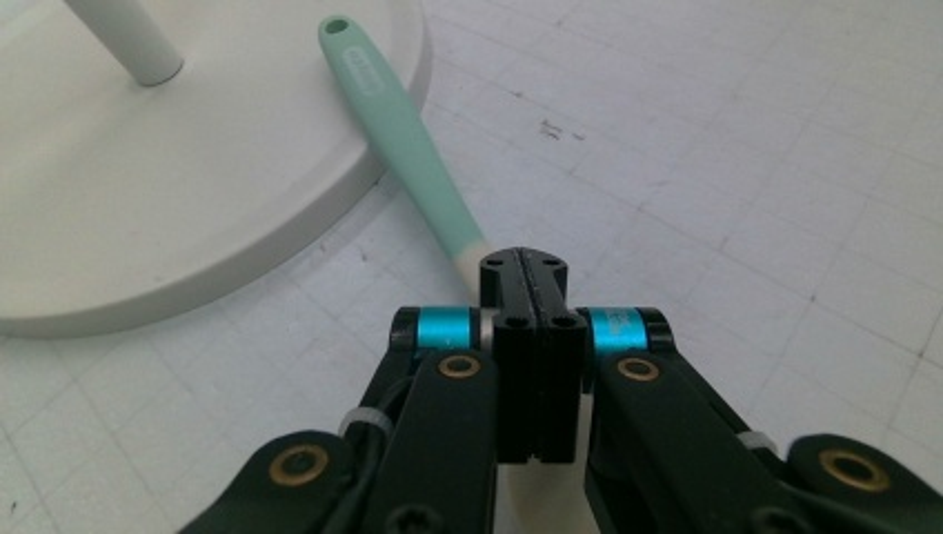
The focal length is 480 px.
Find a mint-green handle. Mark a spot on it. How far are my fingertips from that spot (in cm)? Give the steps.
Where the fingertips would meet: pixel (516, 294), depth ≈ 11.2 cm
Mint-green handle: pixel (401, 139), depth ≈ 14.4 cm
Ahead = object depth − fingertip depth = 14.4 − 11.2 = 3.2 cm
Right of the fingertips ≈ -3.1 cm
Down from the fingertips ≈ -4.4 cm
Straight-line distance = √(ahead² + right² + down²) = √(3.2² + (-3.1)² + (-4.4)²) = 6.3 cm
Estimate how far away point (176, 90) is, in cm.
17.5
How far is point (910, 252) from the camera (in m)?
0.13
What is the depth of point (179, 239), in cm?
14.0
